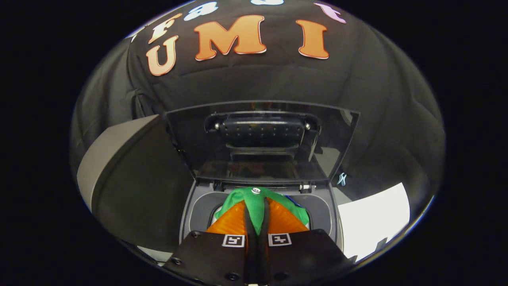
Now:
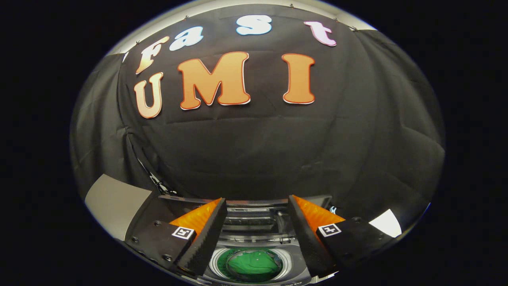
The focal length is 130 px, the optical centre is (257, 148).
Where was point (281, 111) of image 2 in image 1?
[297, 61]
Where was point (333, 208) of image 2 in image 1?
[343, 175]
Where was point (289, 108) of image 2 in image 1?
[305, 60]
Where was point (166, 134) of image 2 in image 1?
[178, 87]
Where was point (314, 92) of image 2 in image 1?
[328, 50]
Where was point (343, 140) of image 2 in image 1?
[358, 99]
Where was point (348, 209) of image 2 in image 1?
[358, 178]
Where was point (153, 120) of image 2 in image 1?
[166, 76]
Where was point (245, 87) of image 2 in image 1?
[261, 40]
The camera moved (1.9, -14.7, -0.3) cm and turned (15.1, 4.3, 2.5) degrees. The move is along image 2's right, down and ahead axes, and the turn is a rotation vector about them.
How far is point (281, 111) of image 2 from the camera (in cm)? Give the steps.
Match in image 1: (297, 61)
Lens distortion: too large to triangulate
Estimated depth ≈ 61.9 cm
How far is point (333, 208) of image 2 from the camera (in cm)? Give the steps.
Match in image 1: (343, 175)
Lens distortion: too large to triangulate
Estimated depth ≈ 87.8 cm
